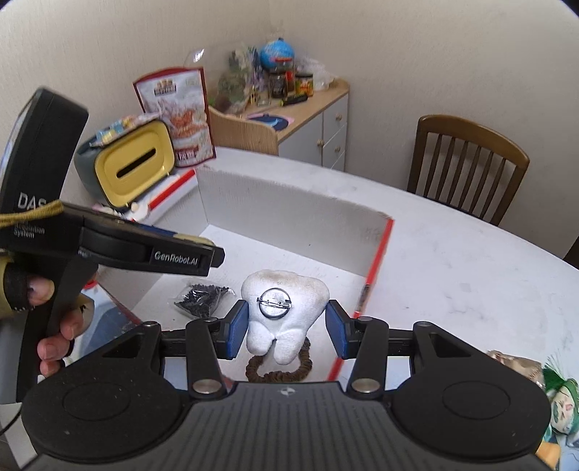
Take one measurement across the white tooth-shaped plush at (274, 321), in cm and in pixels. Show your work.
Physical size: about 4.7 cm
Edges: (262, 355), (293, 272)
Apparent size = sqrt((293 - 262)^2 + (355 - 272)^2) = 89 px
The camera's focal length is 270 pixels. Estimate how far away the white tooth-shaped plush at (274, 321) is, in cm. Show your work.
Depth = focal length * physical size / apparent size = 270 * 4.7 / 89 = 14.3 cm
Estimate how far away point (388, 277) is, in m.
0.348
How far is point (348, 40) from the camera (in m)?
0.809
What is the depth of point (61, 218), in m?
0.093
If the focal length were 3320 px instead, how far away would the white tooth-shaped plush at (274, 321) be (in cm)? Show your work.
Depth = focal length * physical size / apparent size = 3320 * 4.7 / 89 = 175.3 cm
